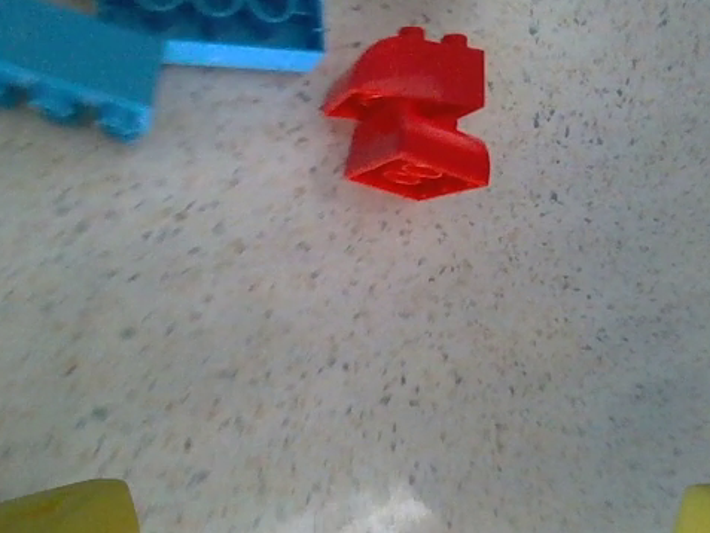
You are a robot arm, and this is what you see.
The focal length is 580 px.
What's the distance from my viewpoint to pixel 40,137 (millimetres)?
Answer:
180 mm
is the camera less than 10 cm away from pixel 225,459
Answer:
nope
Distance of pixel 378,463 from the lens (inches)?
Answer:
8.5 in
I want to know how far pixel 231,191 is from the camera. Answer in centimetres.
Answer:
19.8 cm
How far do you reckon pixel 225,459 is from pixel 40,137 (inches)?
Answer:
4.6 in
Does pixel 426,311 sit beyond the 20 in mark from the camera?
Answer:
nope
